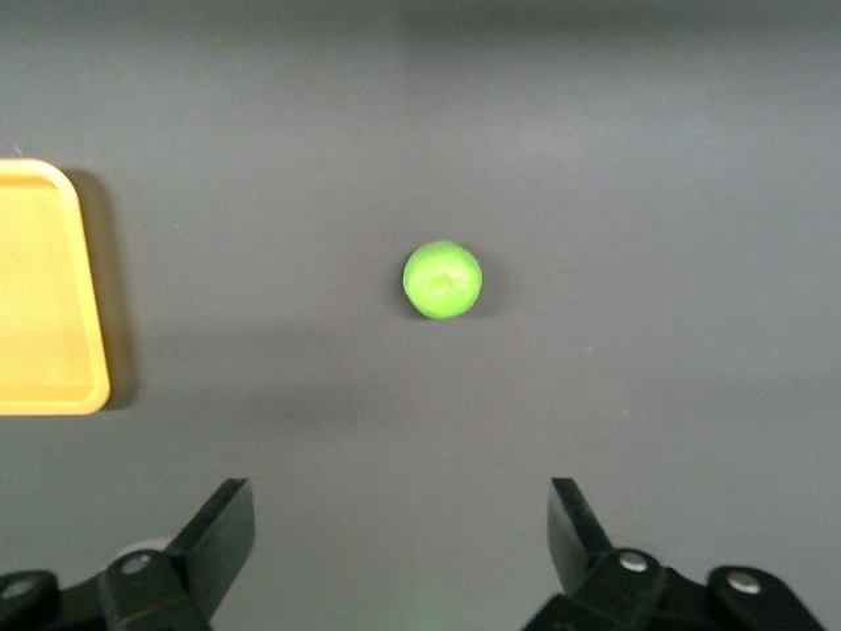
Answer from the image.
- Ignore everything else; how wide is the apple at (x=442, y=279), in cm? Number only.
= 7.6
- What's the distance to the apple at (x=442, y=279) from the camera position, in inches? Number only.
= 18.2
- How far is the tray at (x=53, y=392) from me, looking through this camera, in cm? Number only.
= 56.1
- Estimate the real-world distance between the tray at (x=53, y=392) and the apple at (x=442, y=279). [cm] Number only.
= 45.6
